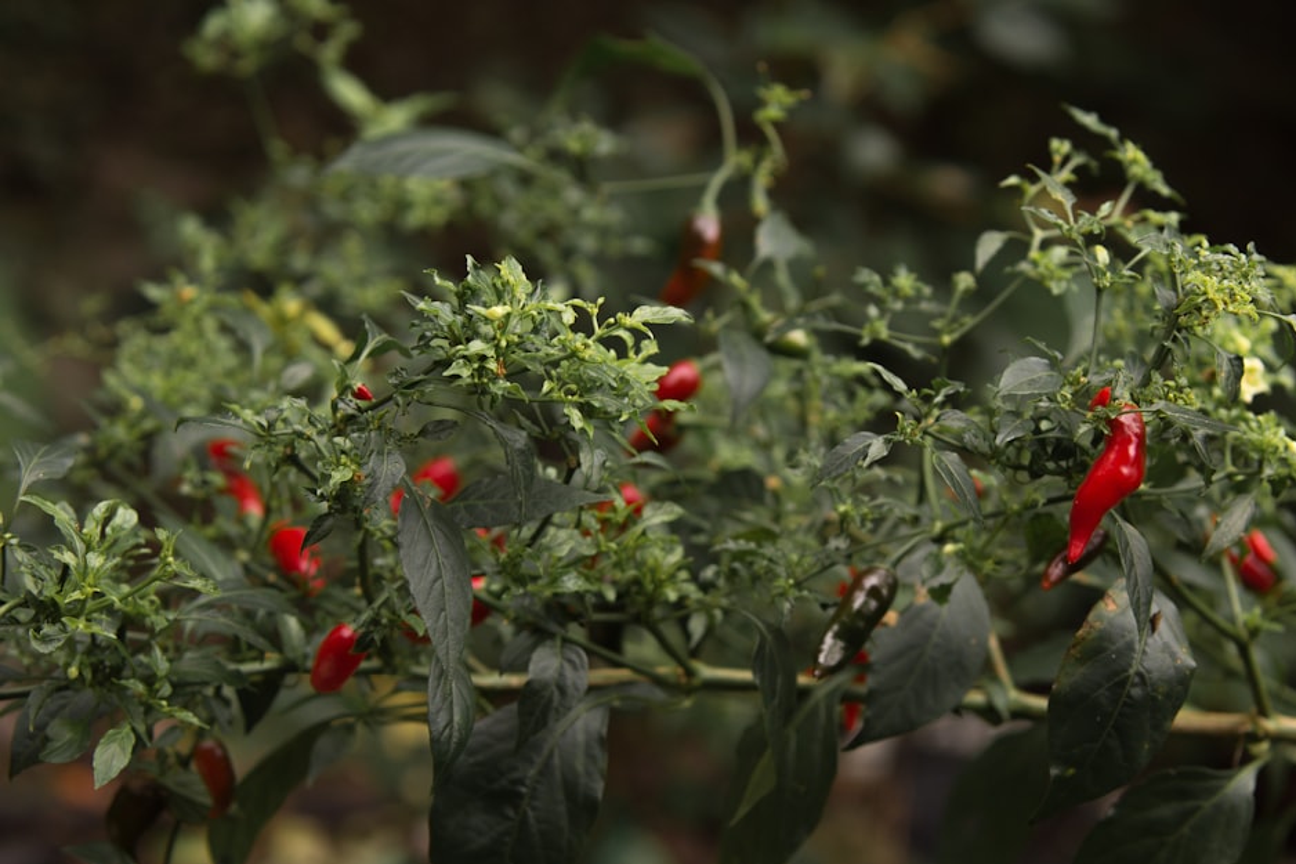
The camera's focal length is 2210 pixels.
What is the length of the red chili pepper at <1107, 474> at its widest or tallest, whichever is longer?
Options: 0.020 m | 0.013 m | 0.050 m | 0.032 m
0.032 m

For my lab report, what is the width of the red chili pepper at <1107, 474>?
0.010 m

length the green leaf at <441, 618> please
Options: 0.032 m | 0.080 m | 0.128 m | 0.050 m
0.050 m

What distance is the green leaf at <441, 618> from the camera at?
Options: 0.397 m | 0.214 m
0.397 m

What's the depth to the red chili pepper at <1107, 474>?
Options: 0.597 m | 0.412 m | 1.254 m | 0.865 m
0.412 m

